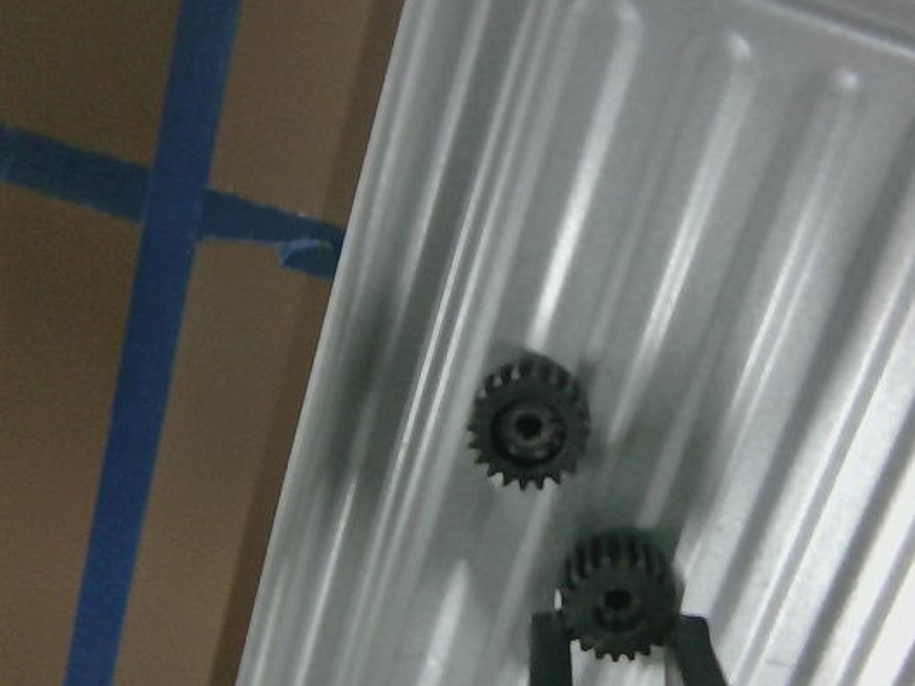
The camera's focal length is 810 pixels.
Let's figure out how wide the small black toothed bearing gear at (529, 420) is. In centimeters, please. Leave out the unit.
1.9
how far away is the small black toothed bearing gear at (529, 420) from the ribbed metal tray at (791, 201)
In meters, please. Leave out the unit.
0.057
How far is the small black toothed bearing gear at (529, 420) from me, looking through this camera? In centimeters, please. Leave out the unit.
13.5
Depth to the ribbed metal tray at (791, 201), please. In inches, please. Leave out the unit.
5.3
